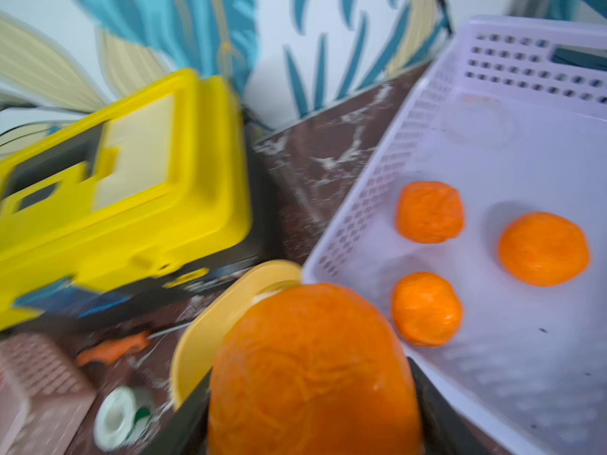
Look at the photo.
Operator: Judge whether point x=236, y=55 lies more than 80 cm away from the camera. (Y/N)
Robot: N
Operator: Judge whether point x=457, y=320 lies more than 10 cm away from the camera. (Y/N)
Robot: Y
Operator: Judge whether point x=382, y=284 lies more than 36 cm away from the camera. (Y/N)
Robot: N
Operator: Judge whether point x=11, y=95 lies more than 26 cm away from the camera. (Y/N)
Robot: Y
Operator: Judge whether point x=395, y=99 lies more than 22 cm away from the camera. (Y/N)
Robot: Y
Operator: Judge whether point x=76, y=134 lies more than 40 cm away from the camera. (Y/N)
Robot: N
